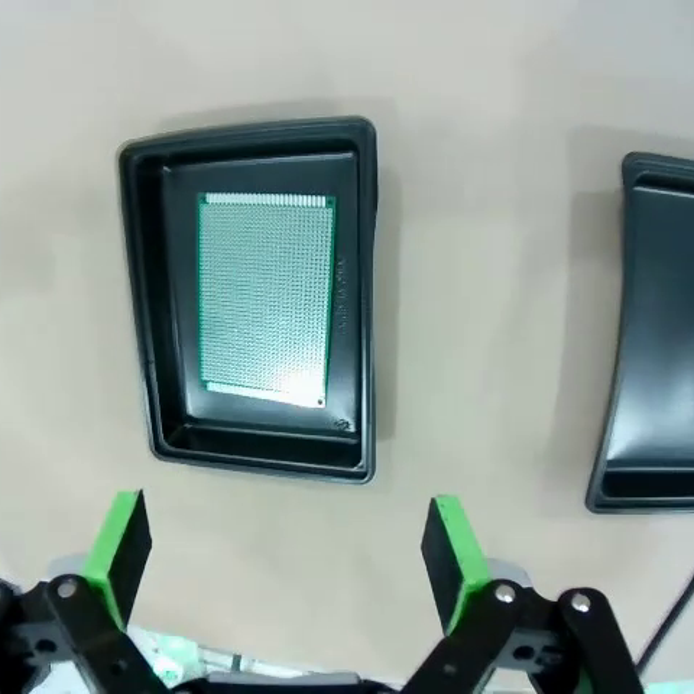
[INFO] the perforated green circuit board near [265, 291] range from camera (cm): 29.2
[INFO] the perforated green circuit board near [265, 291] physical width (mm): 78
